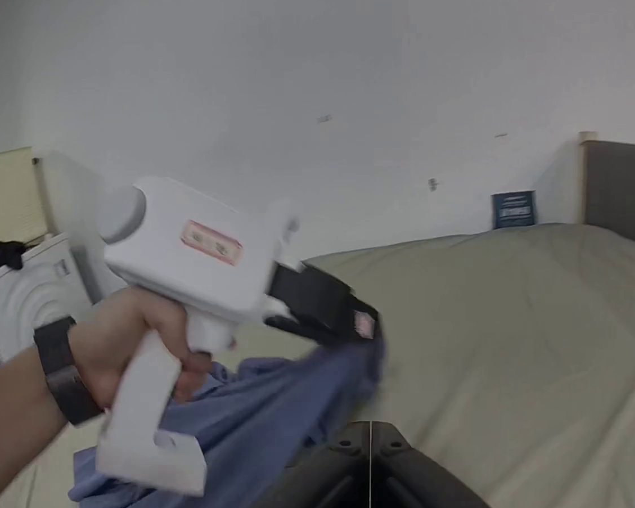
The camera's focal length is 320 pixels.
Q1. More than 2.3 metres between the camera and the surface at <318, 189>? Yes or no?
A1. No.

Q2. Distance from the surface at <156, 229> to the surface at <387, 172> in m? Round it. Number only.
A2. 0.95

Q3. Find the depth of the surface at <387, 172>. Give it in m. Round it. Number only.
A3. 1.06

